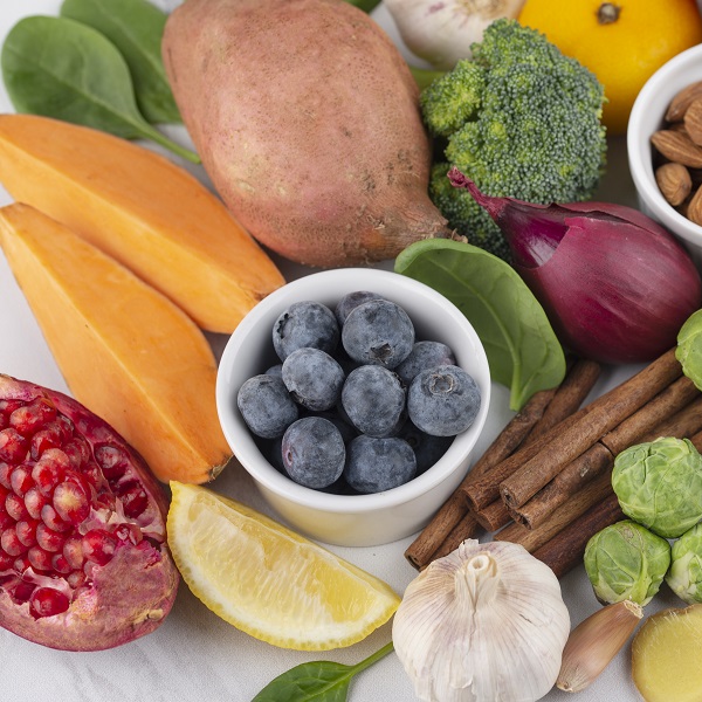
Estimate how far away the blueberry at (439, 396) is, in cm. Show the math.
Endpoints: (407, 400), (481, 400)
Real size ≈ 2.2 cm
Apparent size = 481 - 407 = 74 px
Focal length ≈ 3060 px
Depth = focal length × real size / apparent size = 3060 × 2.2 / 74 = 91.0 cm
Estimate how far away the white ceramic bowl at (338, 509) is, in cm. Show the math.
Endpoints: (352, 268), (352, 547)
Real size ≈ 8.0 cm
Apparent size = 547 - 268 = 279 px
Depth = focal length × real size / apparent size = 3060 × 8.0 / 279 = 87.7 cm
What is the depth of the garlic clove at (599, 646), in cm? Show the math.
Endpoints: (629, 600), (558, 688)
Real size ≈ 3.2 cm
Apparent size = √((629 - 558)² + (688 - 600)²) = 113 px
Depth = focal length × real size / apparent size = 3060 × 3.2 / 113 = 86.7 cm
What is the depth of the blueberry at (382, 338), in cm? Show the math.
Endpoints: (341, 335), (415, 335)
Real size ≈ 2.2 cm
Apparent size = 415 - 341 = 74 px
Depth = focal length × real size / apparent size = 3060 × 2.2 / 74 = 91.0 cm
